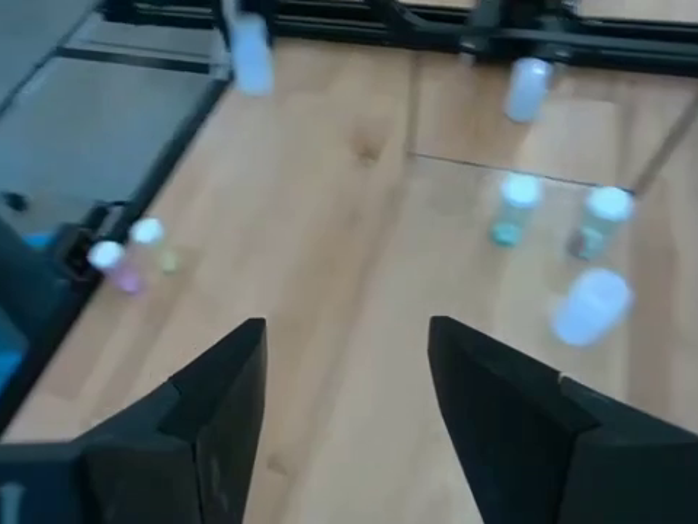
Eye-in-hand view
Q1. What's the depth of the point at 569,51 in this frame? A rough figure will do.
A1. 58 cm

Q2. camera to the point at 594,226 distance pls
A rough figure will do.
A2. 37 cm

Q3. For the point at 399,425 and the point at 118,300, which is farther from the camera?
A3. The point at 118,300

